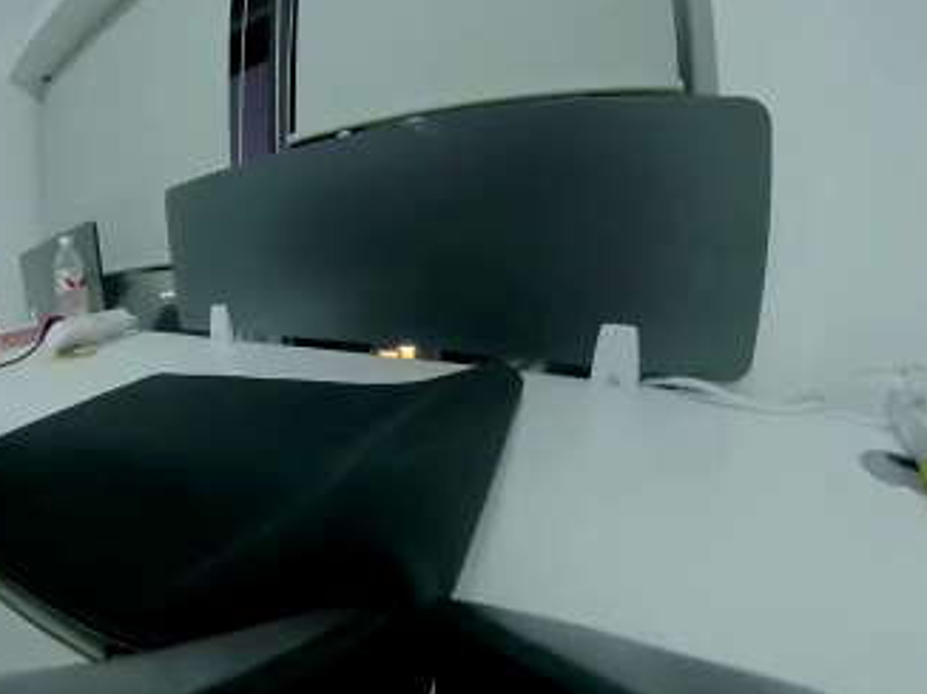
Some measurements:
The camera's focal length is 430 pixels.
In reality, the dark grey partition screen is 0.24 m wide.
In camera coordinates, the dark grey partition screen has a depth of 0.38 m.
